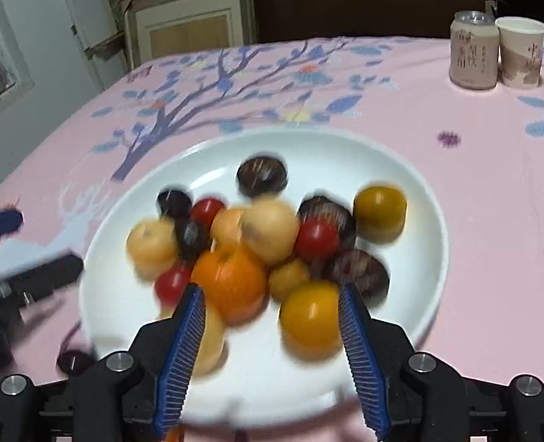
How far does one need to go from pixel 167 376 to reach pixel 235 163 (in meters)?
0.277

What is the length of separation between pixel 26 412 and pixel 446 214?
0.937ft

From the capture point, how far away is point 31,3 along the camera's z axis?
104.3 centimetres

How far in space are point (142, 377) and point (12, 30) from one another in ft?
5.061

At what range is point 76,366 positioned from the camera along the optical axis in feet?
0.681

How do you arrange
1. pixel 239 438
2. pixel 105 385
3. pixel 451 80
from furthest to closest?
pixel 451 80 > pixel 239 438 > pixel 105 385

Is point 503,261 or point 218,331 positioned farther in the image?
point 503,261

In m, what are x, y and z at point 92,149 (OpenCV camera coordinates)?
(-0.246, -0.095, 0.458)

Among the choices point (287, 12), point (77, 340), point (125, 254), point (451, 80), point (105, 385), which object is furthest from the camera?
point (287, 12)

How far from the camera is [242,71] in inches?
21.85

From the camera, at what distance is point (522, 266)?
21.6 centimetres

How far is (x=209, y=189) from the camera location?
33.0cm

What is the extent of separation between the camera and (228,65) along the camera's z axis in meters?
0.587

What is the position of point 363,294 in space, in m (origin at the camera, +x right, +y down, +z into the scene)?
(0.053, 0.043, 0.208)

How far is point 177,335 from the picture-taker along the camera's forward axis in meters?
0.091

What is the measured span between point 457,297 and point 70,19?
1.664 metres

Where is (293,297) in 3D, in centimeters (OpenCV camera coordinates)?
(1.2, 4.1, 19.8)

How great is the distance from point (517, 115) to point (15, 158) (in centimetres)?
153.4

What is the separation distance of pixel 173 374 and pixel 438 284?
159mm

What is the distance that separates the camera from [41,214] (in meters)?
0.373

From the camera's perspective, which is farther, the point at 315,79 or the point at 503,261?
the point at 315,79

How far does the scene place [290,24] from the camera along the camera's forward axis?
123.2cm

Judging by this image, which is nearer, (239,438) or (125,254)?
(239,438)
